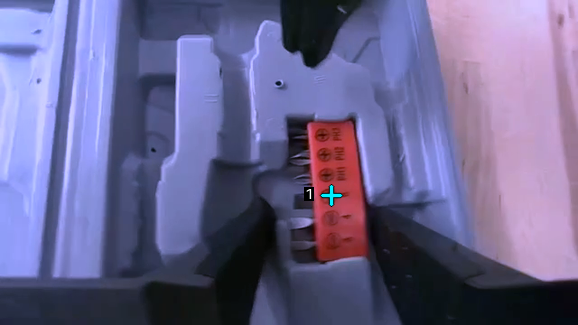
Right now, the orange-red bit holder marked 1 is 0.020 m from the gripper tips.
